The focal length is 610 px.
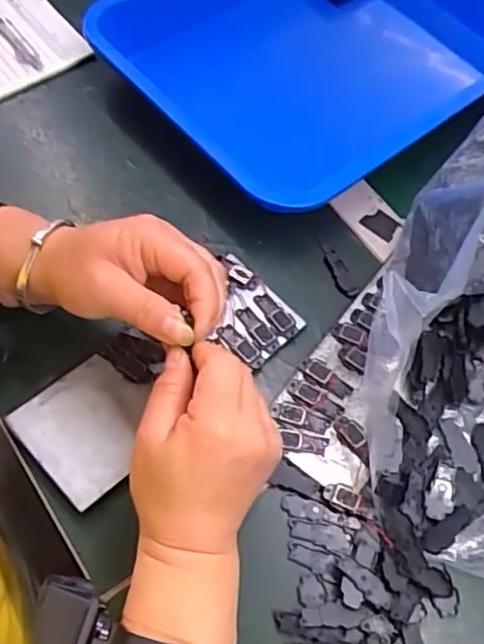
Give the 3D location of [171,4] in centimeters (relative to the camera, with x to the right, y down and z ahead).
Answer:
(-6.7, -30.4, 60.6)

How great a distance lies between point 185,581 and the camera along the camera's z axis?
0.977 feet

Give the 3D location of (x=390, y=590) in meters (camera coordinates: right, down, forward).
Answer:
(0.088, 0.158, 0.354)

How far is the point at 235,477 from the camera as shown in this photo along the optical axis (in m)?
0.307

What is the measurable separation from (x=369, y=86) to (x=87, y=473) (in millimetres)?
466

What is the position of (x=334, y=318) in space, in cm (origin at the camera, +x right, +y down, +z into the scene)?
(6.7, -0.3, 45.0)

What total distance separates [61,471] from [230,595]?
134 mm

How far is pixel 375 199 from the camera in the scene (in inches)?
20.15

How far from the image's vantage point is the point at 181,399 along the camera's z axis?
0.326m

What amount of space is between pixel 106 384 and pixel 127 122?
25.8 centimetres

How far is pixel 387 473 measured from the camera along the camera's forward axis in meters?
0.381

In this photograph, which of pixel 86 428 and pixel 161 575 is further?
pixel 86 428

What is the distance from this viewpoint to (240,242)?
1.583 feet

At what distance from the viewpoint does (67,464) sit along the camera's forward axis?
1.238ft

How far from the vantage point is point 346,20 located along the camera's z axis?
645 millimetres

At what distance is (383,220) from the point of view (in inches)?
19.95

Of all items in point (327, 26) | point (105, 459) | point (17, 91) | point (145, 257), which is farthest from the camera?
point (327, 26)

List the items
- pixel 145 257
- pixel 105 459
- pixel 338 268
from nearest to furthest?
pixel 145 257 → pixel 105 459 → pixel 338 268

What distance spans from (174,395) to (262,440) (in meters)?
0.053

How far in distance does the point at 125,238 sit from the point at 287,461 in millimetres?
173

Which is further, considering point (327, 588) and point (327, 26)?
point (327, 26)

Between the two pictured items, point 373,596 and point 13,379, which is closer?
point 373,596

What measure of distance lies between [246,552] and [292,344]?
5.82 inches
